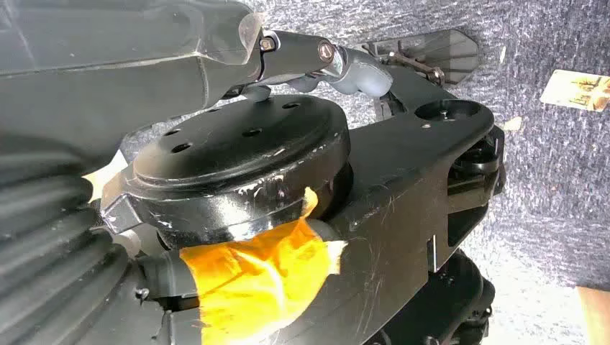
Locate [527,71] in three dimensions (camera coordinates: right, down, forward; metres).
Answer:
(0.380, -0.179, 0.528)

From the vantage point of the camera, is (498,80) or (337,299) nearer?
(337,299)

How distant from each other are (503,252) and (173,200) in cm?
85.7

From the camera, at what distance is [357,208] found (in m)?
0.160

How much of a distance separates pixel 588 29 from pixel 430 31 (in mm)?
227

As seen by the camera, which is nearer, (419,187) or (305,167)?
(305,167)

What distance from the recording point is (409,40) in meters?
0.576

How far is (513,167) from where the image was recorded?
0.633 metres

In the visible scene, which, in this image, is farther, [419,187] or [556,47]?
[556,47]

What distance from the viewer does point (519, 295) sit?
82.0 centimetres

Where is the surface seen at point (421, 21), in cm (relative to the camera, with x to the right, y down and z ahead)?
(20.8, -27.8, 55.7)

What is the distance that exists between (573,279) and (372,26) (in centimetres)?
74.3

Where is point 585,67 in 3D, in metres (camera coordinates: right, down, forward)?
(0.448, -0.174, 0.493)

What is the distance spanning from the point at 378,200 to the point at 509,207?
0.668 metres

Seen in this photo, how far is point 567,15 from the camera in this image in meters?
0.467

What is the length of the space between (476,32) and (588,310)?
0.663 m

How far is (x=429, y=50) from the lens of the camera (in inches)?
22.46

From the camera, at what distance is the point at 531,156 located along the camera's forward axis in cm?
60.4

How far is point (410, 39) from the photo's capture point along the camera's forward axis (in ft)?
1.883

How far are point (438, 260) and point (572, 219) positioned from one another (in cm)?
62.0

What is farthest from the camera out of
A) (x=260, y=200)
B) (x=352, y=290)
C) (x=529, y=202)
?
(x=529, y=202)

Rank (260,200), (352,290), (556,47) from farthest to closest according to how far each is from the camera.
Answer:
(556,47) → (352,290) → (260,200)

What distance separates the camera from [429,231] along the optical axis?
20.6 centimetres
